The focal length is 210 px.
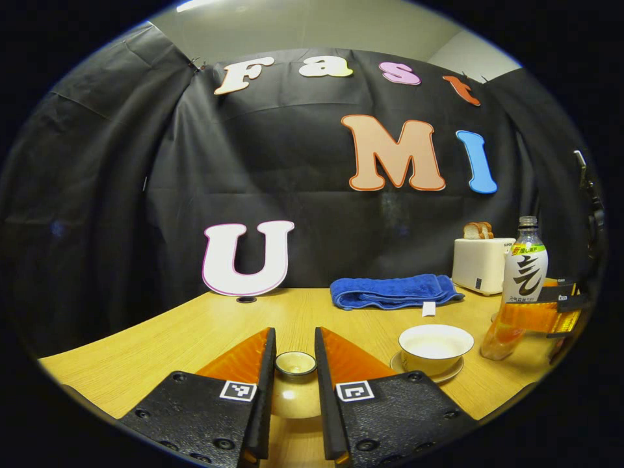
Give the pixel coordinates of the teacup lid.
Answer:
[296, 390]

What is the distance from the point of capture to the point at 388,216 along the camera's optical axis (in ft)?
2.308

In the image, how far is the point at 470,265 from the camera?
20.41 inches

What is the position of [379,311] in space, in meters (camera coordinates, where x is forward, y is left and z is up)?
(0.447, -0.165, -0.207)

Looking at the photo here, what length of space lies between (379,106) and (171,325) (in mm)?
1026

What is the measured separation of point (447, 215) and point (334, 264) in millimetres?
497

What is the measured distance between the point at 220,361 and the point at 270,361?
0.091 ft

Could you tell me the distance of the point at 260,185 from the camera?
29.66 inches

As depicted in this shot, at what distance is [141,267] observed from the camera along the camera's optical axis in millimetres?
515

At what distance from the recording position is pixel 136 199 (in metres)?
0.507

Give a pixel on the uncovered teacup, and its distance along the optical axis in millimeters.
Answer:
(435, 344), 173 millimeters

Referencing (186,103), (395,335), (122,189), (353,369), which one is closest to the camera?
(353,369)

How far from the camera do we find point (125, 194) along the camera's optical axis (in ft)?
1.504

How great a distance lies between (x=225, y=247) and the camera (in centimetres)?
65.6

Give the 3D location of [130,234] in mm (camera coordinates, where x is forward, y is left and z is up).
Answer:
(483, 581, -1)

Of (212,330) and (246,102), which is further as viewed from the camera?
(246,102)

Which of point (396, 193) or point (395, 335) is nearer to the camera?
point (395, 335)

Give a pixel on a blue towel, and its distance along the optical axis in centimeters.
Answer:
[394, 291], 51.3 centimeters

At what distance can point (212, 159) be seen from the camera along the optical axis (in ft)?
2.362

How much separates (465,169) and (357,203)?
52.7 cm
